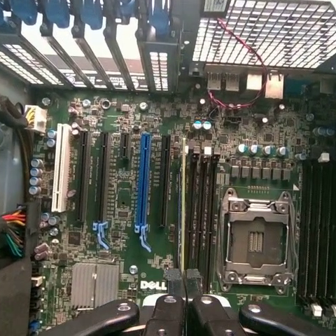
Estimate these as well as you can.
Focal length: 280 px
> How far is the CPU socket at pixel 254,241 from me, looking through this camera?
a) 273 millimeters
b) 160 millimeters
a) 273 millimeters
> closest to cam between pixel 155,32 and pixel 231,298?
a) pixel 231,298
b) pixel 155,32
b) pixel 155,32
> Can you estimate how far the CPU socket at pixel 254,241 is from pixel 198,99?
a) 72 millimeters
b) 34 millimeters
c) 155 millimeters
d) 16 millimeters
c) 155 millimeters
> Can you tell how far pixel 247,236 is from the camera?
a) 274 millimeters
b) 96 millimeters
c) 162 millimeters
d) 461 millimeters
a) 274 millimeters
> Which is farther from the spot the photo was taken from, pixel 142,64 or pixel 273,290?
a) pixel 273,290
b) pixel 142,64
a) pixel 273,290
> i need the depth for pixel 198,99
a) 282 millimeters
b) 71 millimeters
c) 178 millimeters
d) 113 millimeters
a) 282 millimeters
